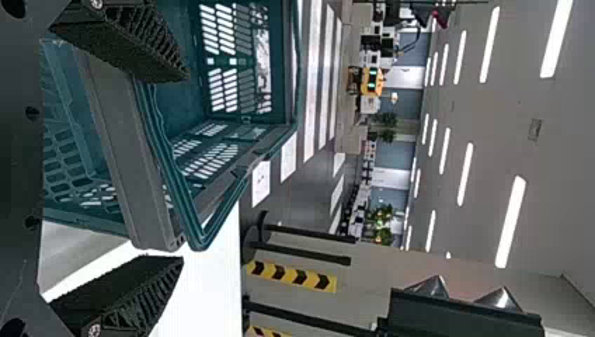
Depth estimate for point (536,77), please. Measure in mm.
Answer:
The camera is 3538 mm from point (536,77).
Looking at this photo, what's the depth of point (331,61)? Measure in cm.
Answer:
I'd say 522.6 cm.
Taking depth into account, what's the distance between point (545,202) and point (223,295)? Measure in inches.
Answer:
~141.5 in
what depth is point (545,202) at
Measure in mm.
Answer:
Point (545,202) sits about 3050 mm away.
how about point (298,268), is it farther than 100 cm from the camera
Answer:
Yes
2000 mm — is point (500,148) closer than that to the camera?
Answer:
No
